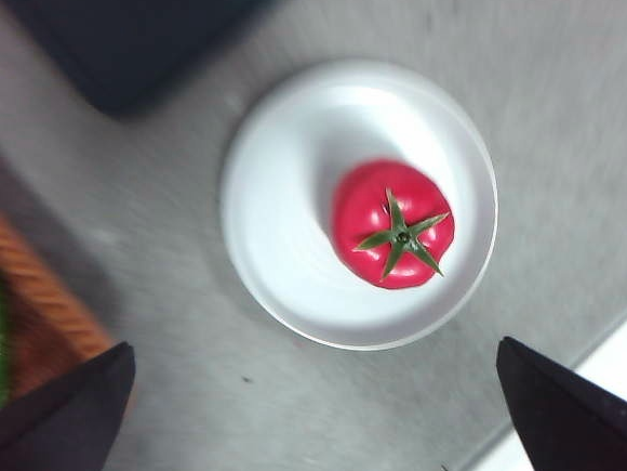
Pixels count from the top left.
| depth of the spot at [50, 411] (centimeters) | 9.0 |
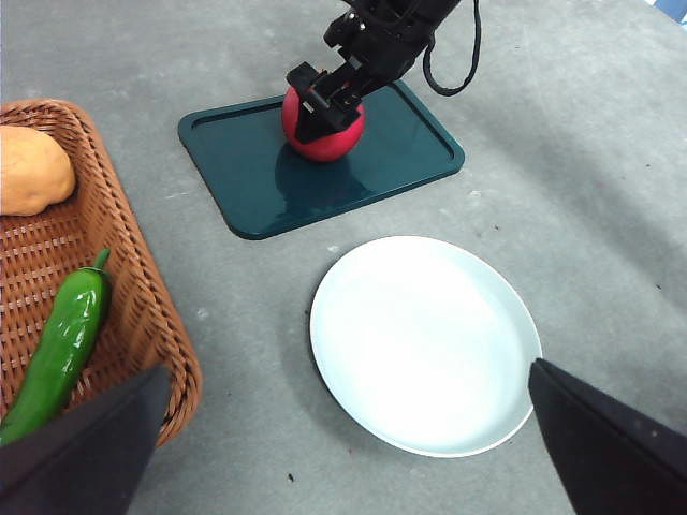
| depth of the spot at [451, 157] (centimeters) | 52.3 |
